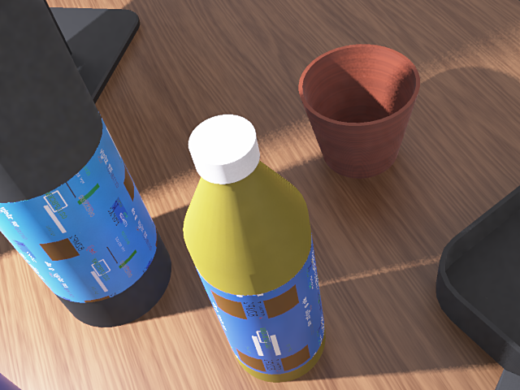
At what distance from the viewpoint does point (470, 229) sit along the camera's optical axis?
16.33 inches

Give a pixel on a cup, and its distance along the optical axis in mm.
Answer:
(359,98), 516 mm

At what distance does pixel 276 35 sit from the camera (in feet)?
2.077

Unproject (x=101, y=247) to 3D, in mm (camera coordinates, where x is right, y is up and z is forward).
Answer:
(-100, -33, 378)

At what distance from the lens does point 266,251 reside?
0.944 feet

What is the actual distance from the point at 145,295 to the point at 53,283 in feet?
0.217

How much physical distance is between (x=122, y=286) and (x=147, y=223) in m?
0.046

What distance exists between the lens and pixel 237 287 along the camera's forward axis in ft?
0.990

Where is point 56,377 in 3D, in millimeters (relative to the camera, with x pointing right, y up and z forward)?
(-146, -131, 428)

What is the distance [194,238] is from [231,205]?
3.4 cm

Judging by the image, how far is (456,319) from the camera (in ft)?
1.324

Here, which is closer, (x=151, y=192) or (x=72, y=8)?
(x=151, y=192)

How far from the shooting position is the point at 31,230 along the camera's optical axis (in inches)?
13.67

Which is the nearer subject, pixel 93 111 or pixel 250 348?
pixel 93 111

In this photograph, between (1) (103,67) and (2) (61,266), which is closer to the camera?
(2) (61,266)

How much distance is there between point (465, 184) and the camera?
479 millimetres

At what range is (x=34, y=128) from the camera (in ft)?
0.978

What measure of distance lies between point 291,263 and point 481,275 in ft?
0.624
